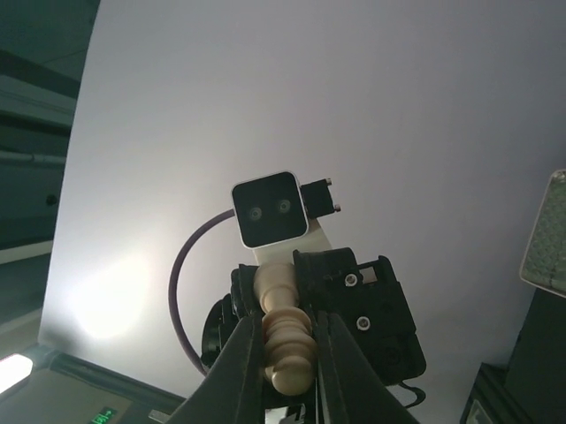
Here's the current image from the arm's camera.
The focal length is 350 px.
Q1. distance from camera to point 16,266? [inches] Number only.
A1. 78.7

Q2. distance from camera to point 325,152? [inches] Number only.
A2. 26.1

Q3. distance from camera to point 520,54? [inches] Number only.
A3. 23.3

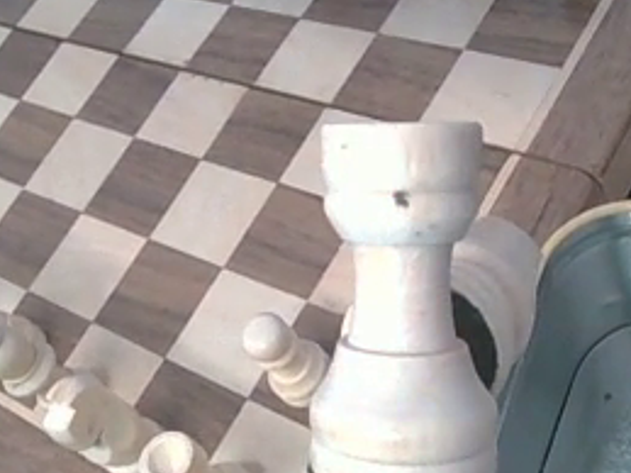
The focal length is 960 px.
Q4. distance from camera to point 532,157? [inches] Number only.
A4. 9.7

Q5. distance from camera to point 607,79? [inches] Number only.
A5. 9.8

Q6. distance from camera to point 98,440? [inches] Number only.
A6. 8.6

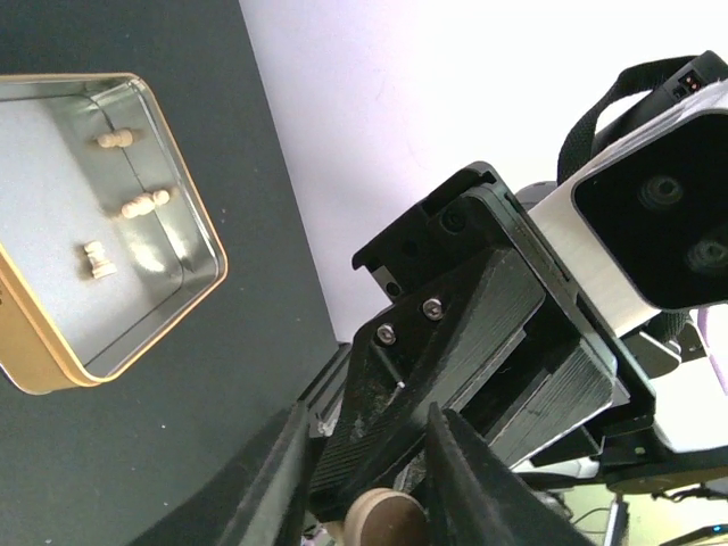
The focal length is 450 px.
Q7. distance from camera to point 371,456? [inches] Number only.
A7. 3.5

Q8. distance from camera to point 243,280? [inches] Number only.
A8. 21.2

Q9. distance from camera to point 40,354? [inches] Number only.
A9. 10.1

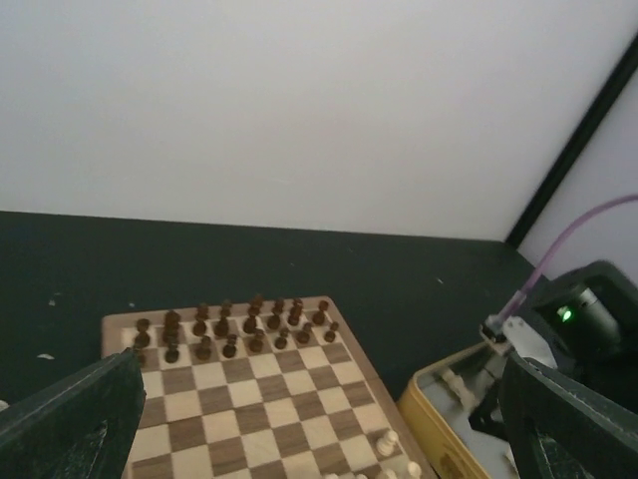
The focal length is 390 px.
Q10. distance from camera to point 44,217? [inches] Number only.
A10. 22.7

Q11. distance from camera to point 26,165? [inches] Number only.
A11. 21.9

Q12. distance from camera to point 324,75? [inches] Number only.
A12. 24.1

